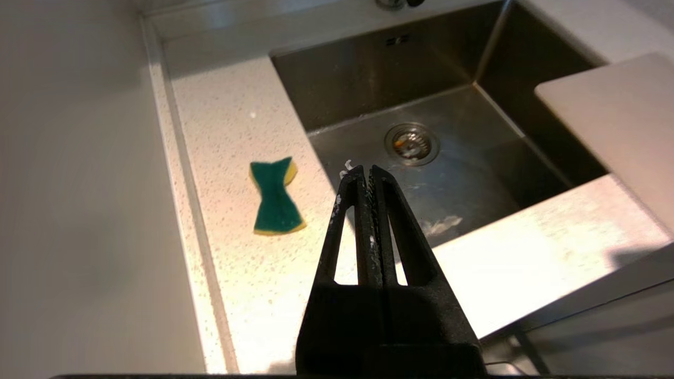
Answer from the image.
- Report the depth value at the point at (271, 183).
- 16.0 inches
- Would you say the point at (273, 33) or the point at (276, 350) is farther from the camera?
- the point at (273, 33)
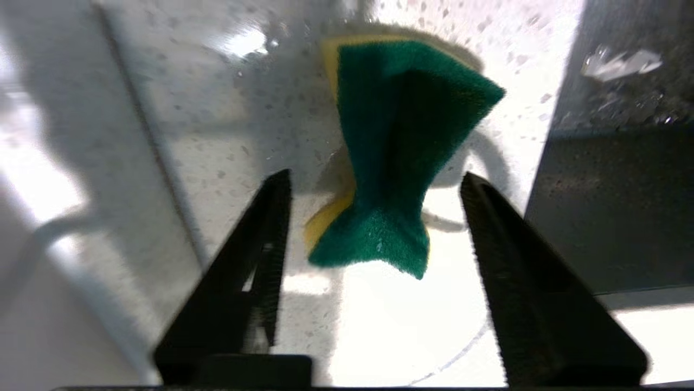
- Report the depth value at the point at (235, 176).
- 5.6 inches
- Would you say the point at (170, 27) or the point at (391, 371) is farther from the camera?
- the point at (391, 371)
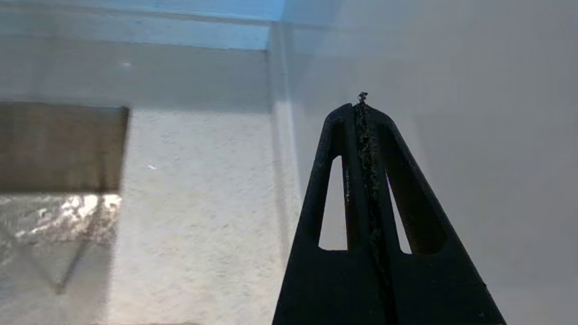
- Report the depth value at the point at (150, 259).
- 15.8 inches
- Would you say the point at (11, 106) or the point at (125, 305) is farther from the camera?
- the point at (11, 106)
